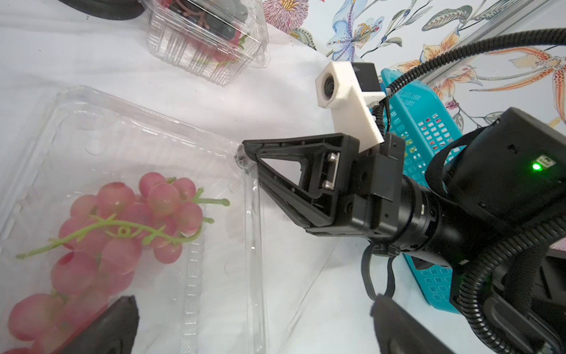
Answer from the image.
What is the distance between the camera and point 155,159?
Approx. 19.6 cm

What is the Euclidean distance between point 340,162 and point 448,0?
Approx. 57.0 cm

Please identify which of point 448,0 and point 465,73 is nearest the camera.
Point 448,0

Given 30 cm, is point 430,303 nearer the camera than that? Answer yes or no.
No

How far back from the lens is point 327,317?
Approx. 24.8 cm

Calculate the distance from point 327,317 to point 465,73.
Approx. 70.4 cm

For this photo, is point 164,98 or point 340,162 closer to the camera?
Point 340,162

